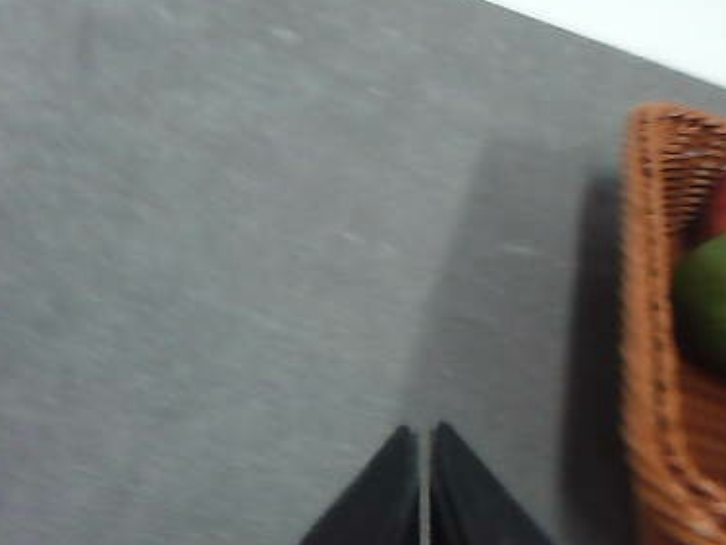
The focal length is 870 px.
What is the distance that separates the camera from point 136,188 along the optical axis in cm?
40.1

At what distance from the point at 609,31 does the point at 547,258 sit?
38.9 cm

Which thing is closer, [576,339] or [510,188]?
[576,339]

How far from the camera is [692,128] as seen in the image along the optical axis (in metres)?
0.464

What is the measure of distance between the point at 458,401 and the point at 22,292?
165 mm

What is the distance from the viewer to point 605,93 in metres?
0.666

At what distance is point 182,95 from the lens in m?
0.485

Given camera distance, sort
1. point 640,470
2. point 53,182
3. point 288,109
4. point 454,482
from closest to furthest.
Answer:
point 454,482
point 640,470
point 53,182
point 288,109

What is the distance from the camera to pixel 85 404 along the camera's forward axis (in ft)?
0.967

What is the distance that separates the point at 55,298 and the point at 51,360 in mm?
33

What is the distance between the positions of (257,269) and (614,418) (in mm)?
160

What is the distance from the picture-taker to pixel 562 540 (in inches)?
11.61

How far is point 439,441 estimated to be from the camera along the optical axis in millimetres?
116

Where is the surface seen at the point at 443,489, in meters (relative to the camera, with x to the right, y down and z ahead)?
(0.009, 0.026, 0.104)

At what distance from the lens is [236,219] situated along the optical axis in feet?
1.316

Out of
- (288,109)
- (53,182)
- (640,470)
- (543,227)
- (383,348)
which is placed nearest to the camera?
(640,470)

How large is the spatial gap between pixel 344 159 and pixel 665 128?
0.173 meters

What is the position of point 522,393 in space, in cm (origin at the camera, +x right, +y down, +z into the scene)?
(6.4, 4.8, 35.0)

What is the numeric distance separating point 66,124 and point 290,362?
0.598 feet

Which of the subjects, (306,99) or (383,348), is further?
(306,99)

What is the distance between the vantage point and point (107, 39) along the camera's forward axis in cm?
51.6

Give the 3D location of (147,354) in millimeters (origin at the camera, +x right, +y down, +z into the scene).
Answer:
(-76, 29, 319)

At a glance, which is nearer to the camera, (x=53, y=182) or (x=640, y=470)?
(x=640, y=470)
